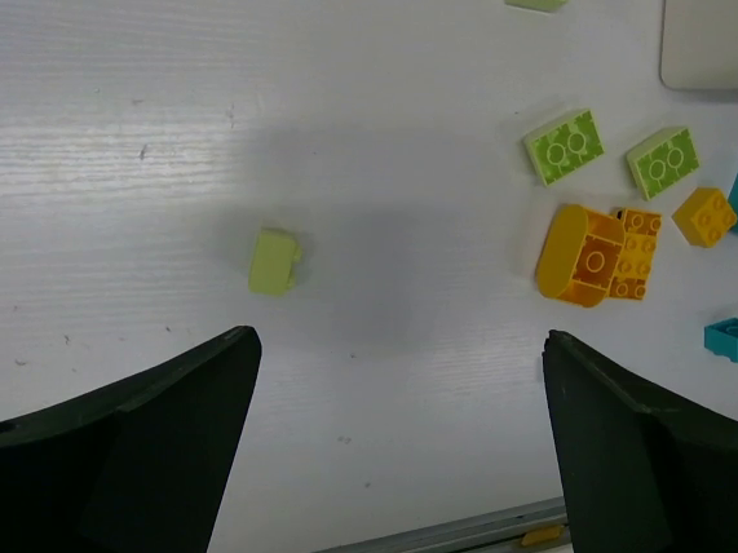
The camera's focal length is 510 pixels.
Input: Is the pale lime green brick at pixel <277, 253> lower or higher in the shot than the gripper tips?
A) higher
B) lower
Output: A
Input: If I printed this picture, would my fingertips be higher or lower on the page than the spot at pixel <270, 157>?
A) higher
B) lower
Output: B
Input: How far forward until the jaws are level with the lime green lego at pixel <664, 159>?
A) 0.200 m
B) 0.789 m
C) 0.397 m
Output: A
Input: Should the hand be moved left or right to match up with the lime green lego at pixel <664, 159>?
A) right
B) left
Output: A
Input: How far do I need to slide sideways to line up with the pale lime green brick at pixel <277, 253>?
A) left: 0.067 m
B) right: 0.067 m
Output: A
